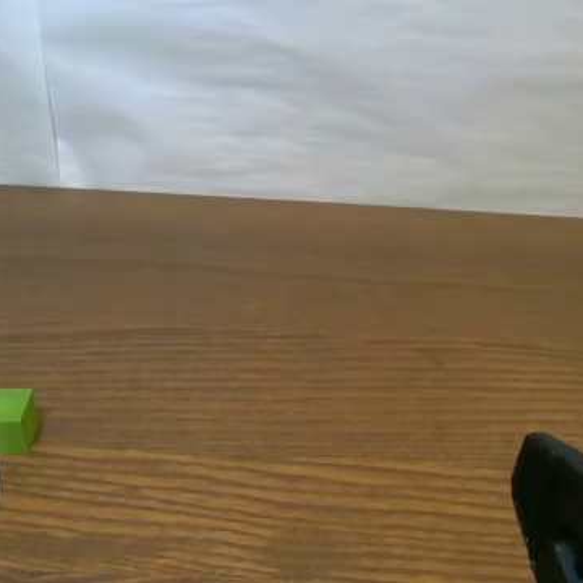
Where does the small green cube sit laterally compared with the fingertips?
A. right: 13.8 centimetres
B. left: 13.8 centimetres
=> B. left: 13.8 centimetres
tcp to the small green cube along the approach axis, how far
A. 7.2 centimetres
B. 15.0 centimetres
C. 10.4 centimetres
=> B. 15.0 centimetres
